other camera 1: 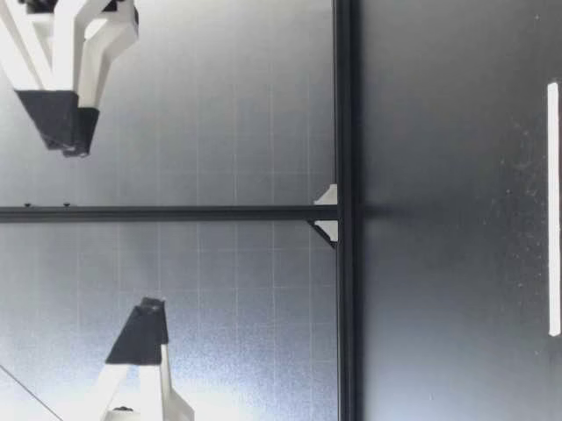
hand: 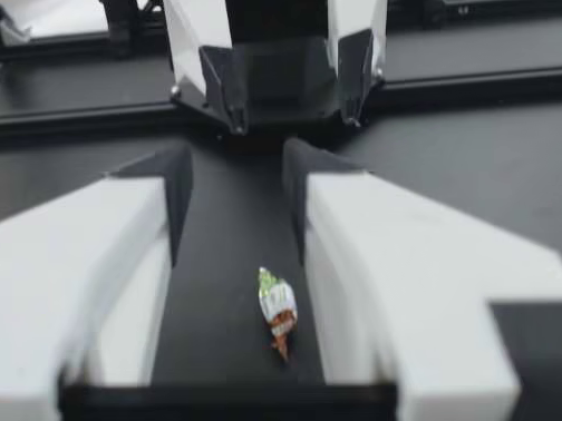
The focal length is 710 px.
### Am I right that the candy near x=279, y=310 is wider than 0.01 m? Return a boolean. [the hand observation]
True

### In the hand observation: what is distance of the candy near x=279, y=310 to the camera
0.447 m or so.

